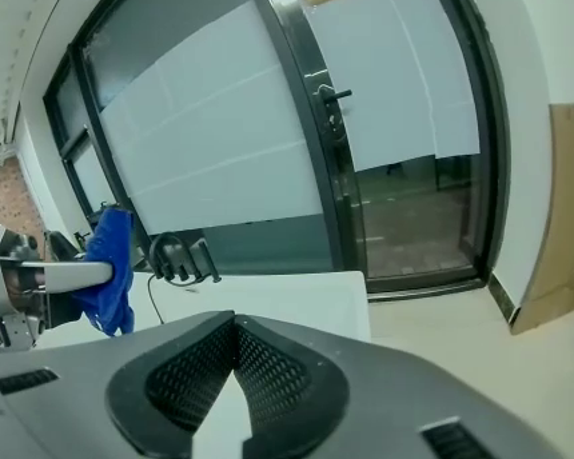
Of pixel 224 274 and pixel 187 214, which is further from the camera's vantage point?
pixel 224 274

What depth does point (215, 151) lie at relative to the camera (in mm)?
1029

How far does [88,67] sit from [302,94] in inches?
71.58

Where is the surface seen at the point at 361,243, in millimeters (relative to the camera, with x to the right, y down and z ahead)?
(397, 76, 1090)

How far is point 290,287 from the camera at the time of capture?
0.721 meters

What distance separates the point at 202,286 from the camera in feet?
2.725

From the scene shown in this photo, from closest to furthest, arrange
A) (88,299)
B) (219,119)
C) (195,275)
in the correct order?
(88,299), (195,275), (219,119)

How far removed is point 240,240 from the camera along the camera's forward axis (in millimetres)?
1285

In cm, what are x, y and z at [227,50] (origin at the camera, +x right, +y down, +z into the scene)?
(-24.9, -89.2, 75.7)

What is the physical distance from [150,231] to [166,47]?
1411 mm

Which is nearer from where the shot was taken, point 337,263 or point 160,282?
point 160,282

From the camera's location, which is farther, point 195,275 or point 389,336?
point 389,336

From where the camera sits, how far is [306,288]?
69.8cm

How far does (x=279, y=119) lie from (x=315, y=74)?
26.3 centimetres

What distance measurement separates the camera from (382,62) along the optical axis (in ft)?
2.229

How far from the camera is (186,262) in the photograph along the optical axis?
0.848m

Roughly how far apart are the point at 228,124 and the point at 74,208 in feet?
6.801

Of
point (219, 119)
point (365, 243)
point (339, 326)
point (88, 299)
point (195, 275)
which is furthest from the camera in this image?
point (365, 243)

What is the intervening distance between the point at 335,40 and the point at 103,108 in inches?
66.86

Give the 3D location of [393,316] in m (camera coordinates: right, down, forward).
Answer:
(0.619, 0.495, 1.100)

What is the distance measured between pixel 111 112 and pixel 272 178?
54.31 inches

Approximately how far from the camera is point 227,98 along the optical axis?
2.887 feet

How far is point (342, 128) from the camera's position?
33.13 inches
